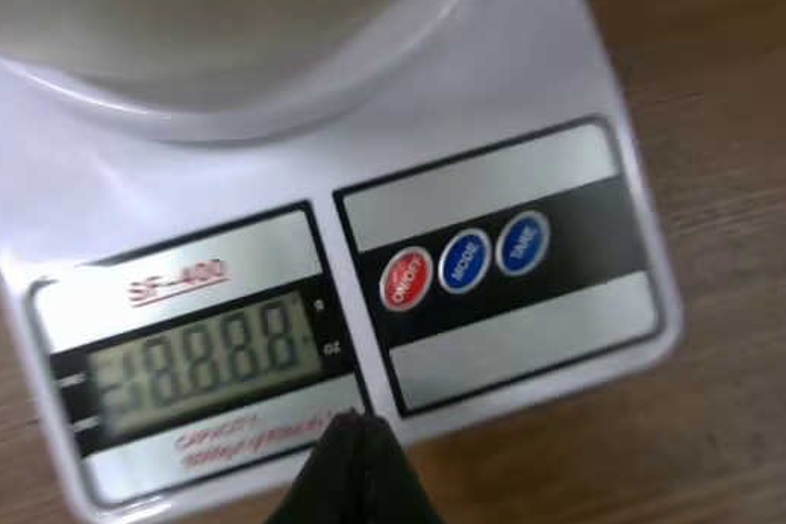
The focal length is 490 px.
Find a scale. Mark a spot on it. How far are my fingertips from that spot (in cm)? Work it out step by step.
Where the fingertips would meet: at (361, 441), depth ≈ 9.5 cm
Scale: at (393, 261), depth ≈ 11.4 cm
Forward = object depth − fingertip depth = 11.4 − 9.5 = 1.9 cm
Right of the fingertips ≈ 0.7 cm
Down from the fingertips ≈ -3.5 cm
Total distance = √(forward² + right² + down²) = √(1.9² + 0.7² + (-3.5)²) = 4.0 cm
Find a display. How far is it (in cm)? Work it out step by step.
Location: (171, 373)
Edge pixels: (100, 396), (310, 330)
Span in pixels = √((310 − 100)² + (396 − 330)²) = 220 px
True span ≈ 5.0 cm
Depth = focal length × true span ÷ span in pixels = 490 × 5.0 ÷ 220 = 11.1 cm
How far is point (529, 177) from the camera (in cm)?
11.5
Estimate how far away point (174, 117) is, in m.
0.10
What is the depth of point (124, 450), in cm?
11.1
